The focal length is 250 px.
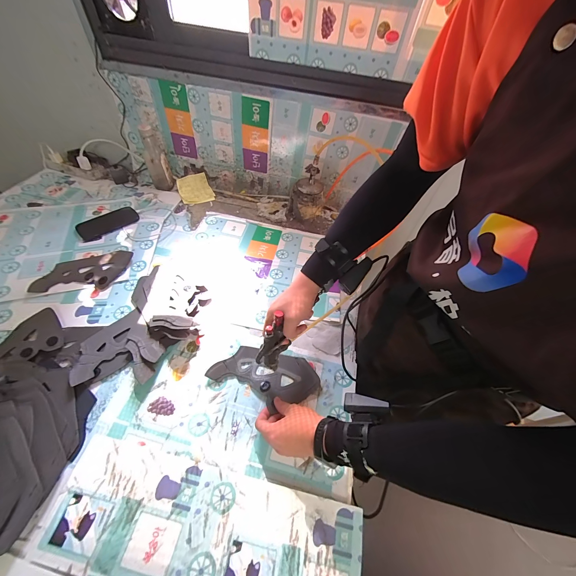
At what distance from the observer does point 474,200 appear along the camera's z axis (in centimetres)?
24.8

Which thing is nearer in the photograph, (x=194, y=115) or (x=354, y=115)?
(x=354, y=115)

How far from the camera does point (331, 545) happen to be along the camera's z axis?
1.266 feet

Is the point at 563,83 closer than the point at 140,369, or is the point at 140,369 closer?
the point at 563,83

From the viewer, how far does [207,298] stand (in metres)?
0.636

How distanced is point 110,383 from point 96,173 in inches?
34.22

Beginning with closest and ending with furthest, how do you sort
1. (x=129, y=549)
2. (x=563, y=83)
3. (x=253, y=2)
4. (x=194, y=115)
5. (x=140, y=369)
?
(x=563, y=83) < (x=129, y=549) < (x=140, y=369) < (x=253, y=2) < (x=194, y=115)

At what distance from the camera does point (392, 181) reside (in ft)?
1.292

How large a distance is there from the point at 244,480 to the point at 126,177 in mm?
1091

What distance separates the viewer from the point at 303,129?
30.92 inches

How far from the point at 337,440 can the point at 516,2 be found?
1.526 feet

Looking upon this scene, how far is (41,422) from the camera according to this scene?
439 millimetres

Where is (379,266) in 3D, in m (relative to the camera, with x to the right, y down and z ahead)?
(0.252, -0.060, 0.681)

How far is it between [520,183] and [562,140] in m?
0.033

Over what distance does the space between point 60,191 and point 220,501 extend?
1105 mm

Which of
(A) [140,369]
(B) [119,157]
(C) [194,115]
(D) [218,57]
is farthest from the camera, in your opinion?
(B) [119,157]

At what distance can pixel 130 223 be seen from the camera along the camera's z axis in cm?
79.9

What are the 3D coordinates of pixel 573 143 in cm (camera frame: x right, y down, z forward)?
(19.2, -9.7, 16.6)

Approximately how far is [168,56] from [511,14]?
0.880m

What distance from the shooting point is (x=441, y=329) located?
0.330 metres

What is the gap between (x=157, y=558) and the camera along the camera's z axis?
0.364 metres

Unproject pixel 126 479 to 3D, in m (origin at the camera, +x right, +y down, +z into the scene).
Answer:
(-0.266, 0.316, 0.407)

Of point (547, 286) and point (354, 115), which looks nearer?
point (547, 286)
